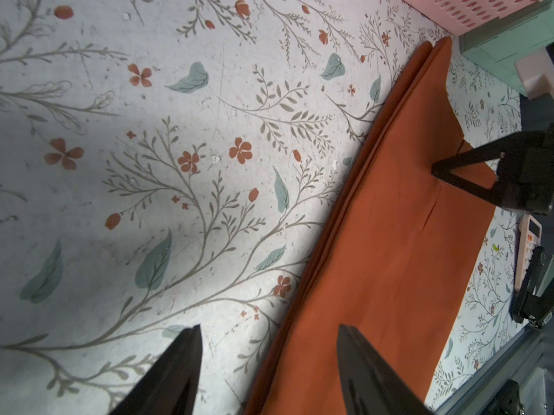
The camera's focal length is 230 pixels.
Gripper-view vertical move to the pink basket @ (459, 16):
up
lateral correction for the pink basket (cm; positive means right):
25
the pink basket camera range (cm):
30
